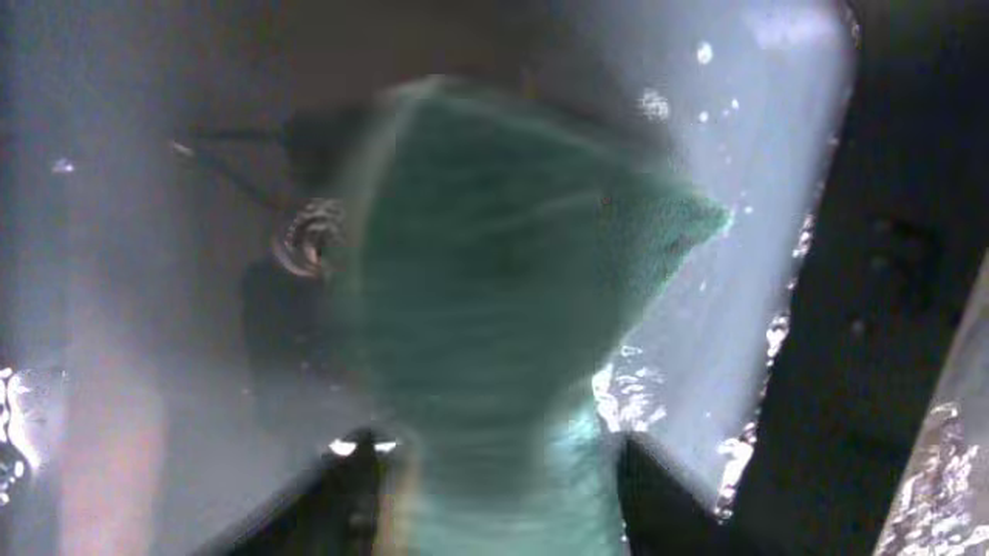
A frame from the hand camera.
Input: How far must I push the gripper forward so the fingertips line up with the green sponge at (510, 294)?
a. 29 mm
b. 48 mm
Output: a
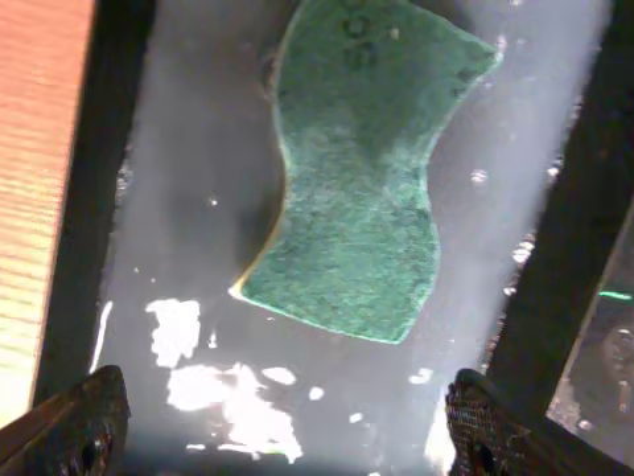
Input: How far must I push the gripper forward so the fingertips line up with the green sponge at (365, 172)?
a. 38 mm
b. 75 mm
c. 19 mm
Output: b
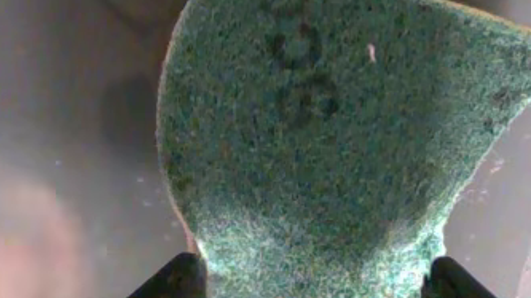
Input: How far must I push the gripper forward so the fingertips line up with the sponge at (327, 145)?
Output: 15 mm
